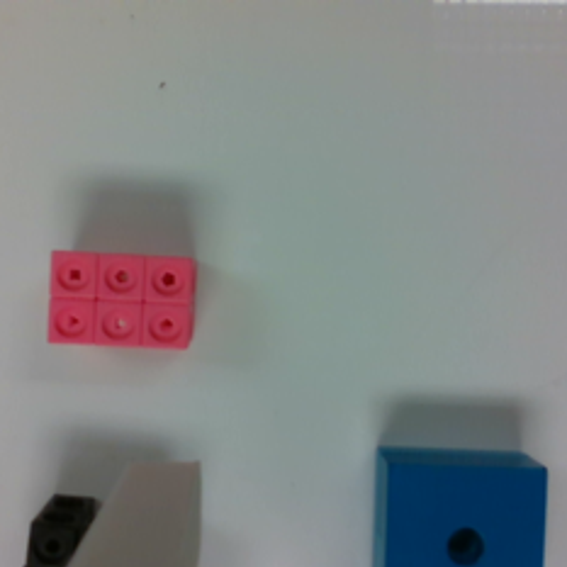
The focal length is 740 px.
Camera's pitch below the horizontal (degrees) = 87
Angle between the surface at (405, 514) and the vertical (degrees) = 87
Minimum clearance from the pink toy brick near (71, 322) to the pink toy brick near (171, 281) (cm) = 2.1
